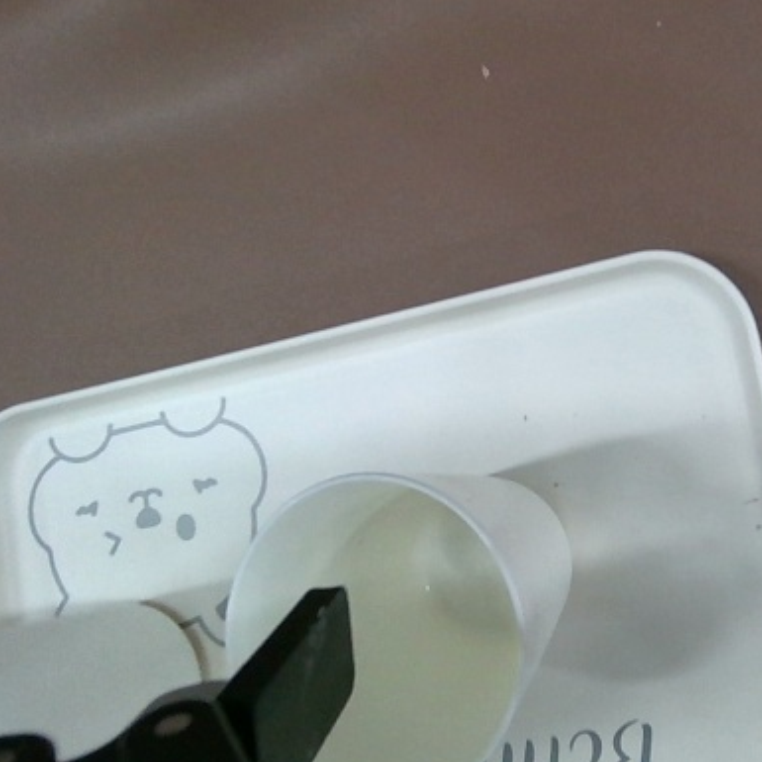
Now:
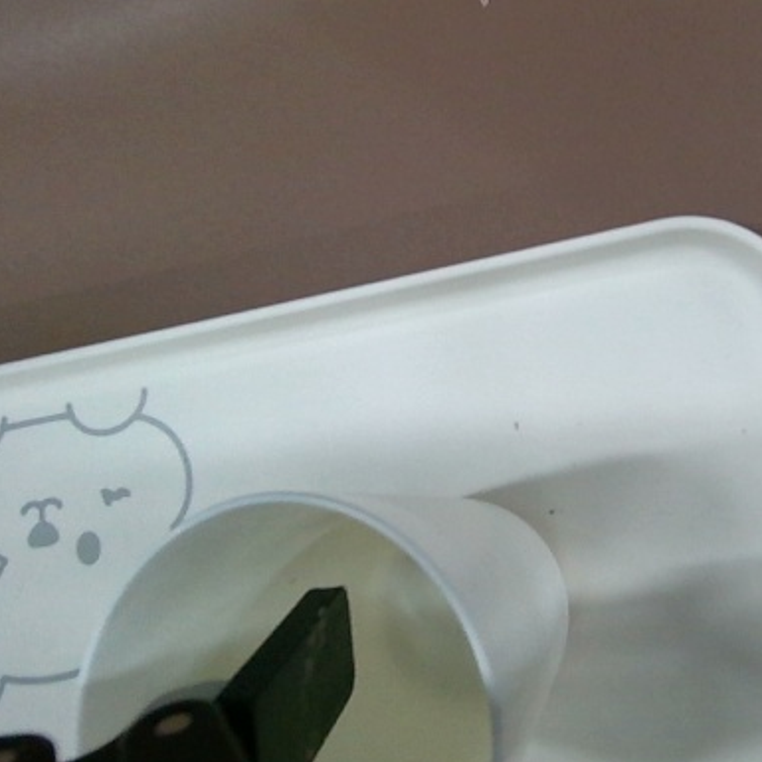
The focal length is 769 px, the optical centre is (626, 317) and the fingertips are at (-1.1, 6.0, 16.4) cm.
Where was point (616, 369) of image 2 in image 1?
[602, 371]
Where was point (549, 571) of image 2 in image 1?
[556, 530]
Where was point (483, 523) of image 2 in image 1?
[505, 495]
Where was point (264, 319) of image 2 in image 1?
[317, 341]
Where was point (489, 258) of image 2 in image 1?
[498, 287]
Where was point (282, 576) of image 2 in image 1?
[352, 540]
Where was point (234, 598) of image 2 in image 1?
[318, 559]
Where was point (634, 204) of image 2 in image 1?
[612, 240]
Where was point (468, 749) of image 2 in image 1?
[498, 672]
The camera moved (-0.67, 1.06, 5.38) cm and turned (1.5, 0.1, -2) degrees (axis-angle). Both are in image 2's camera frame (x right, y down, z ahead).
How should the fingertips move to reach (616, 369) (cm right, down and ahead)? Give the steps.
In image 1: (602, 371)
Lens distortion: small
Corrected for the turn = (602, 371) rotated by (-1.5, -0.1, 2) degrees = (598, 390)
Shift in y = 390 - 369 = 21 px
Pixels from centre = 390 - 317 = 73 px
Depth = (focal length * move down - pixels from centre * move ahead) / shift = (769 * 1.06 - 73 * 5.38) / 21 = (815.14 - 392.74) / 21 = 422.4 / 21 = 20.1 cm
Right of the camera = (x - centre x) * depth / focal length = (616 - 626) * 20.1 / 769 = -0.3 cm
Down from the camera = (y - centre y) * depth / focal length = (369 - 317) * 20.1 / 769 = 1.4 cm
From the fingertips = (right, down, depth) - fingertips = (-0.3, 1.4, 20.1) - (-1.1, 6.0, 16.4) = (0.8, -4.6, 3.7) cm
Between the fingers? no
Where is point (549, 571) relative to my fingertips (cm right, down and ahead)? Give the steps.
In image 1: (556, 530)
Lens distortion: small
Corrected for the turn = (556, 530) rotated by (-1.5, -0.1, 2) degrees = (546, 549)
Shift in y = 549 - 571 = -22 px
Pixels from centre = 549 - 317 = 232 px
Depth = (focal length * move down - pixels from centre * move ahead) / shift = (769 * 1.06 - 232 * 5.38) / (-22) = (815.14 - 1248.16) / (-22) = -433.02 / (-22) = 19.7 cm
Right of the camera = (x - centre x) * depth / focal length = (549 - 626) * 19.7 / 769 = -2.0 cm
Down from the camera = (y - centre y) * depth / focal length = (571 - 317) * 19.7 / 769 = 6.5 cm
From the fingertips = (right, down, depth) - fingertips = (-2.0, 6.5, 19.7) - (-1.1, 6.0, 16.4) = (-0.9, 0.5, 3.3) cm
Between the fingers? no
